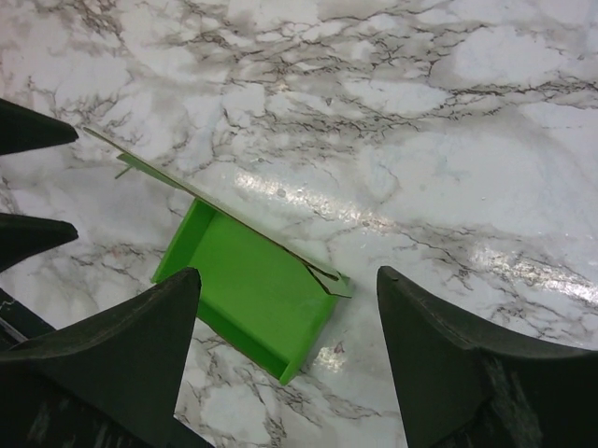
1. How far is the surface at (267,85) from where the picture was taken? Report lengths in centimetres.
Seen from the camera, the surface at (267,85) lies at a depth of 30.5 cm.
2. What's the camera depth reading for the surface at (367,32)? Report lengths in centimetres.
The surface at (367,32) appears at a camera distance of 28.1 cm.
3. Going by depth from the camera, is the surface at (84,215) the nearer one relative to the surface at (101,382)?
No
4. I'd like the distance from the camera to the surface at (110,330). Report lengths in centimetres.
The surface at (110,330) is at a depth of 8.3 cm.
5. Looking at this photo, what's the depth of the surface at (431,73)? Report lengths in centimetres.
Looking through the camera, the surface at (431,73) is about 26.0 cm away.
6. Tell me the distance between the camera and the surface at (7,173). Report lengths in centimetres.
The camera is separated from the surface at (7,173) by 40.3 cm.
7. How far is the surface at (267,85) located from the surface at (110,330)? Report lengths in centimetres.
distance from the surface at (267,85) to the surface at (110,330) is roughly 26.3 cm
